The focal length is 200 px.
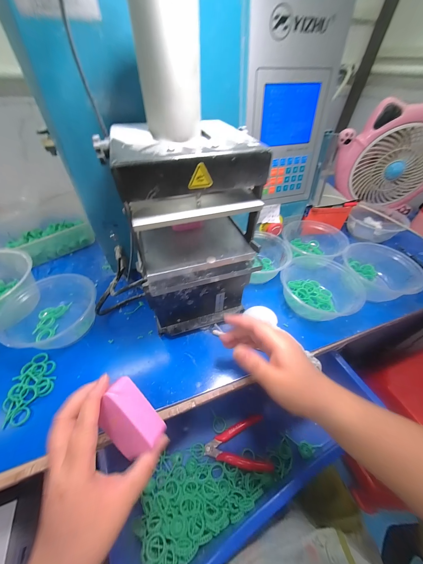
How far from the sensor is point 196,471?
1.064ft

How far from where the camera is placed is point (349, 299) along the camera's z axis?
0.352m

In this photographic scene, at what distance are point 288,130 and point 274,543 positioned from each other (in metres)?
0.618

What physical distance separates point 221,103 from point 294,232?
1.049 ft

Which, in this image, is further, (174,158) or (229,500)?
(229,500)

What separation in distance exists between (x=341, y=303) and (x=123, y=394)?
1.210 ft

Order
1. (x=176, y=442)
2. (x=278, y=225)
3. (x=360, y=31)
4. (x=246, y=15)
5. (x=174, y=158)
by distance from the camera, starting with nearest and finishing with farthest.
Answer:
(x=174, y=158) < (x=246, y=15) < (x=176, y=442) < (x=278, y=225) < (x=360, y=31)

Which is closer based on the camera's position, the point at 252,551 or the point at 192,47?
the point at 192,47

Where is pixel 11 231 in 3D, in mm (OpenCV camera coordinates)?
(-497, -125, 495)

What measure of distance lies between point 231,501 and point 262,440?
96mm

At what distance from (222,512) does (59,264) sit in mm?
561

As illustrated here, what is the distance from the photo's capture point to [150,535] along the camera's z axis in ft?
0.910

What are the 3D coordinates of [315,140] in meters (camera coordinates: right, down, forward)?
(0.197, -0.268, 0.377)

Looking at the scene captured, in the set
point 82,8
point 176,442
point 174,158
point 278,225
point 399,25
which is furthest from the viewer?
point 399,25

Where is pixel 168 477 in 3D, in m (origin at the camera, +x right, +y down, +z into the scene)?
(-0.068, 0.312, 0.318)

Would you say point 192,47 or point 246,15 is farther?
point 246,15

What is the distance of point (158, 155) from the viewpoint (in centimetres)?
16.2

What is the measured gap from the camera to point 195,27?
0.567 ft

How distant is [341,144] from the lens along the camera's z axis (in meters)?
0.494

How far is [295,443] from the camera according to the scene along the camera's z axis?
0.347 metres

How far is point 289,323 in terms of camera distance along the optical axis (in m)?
0.359

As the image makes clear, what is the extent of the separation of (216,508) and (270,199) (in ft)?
1.755

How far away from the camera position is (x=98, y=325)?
36.3 cm
